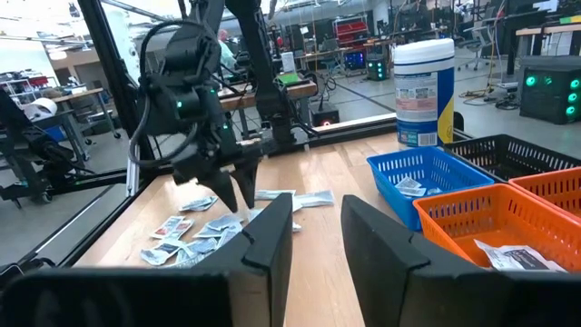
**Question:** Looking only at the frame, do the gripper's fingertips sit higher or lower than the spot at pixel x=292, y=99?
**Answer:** lower

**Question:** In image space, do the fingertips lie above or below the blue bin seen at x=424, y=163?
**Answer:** below

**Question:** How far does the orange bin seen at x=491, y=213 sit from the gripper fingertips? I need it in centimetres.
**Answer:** 35.2

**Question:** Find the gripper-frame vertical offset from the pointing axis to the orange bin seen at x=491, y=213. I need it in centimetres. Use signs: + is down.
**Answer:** 12.9

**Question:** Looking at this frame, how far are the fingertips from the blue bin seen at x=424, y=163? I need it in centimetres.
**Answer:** 44.6

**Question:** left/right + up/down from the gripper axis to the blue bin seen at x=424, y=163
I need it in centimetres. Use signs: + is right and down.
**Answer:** (21.6, 11.8)

